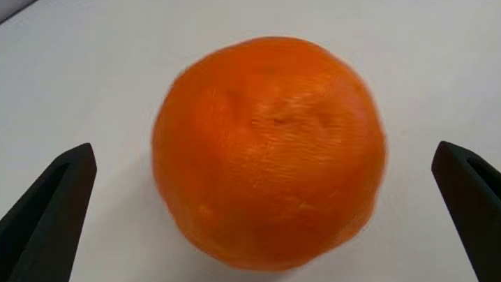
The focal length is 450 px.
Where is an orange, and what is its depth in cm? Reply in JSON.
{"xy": [268, 152], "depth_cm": 12.0}
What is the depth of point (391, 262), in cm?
18.8
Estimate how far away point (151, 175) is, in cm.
19.2
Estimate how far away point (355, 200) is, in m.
0.130
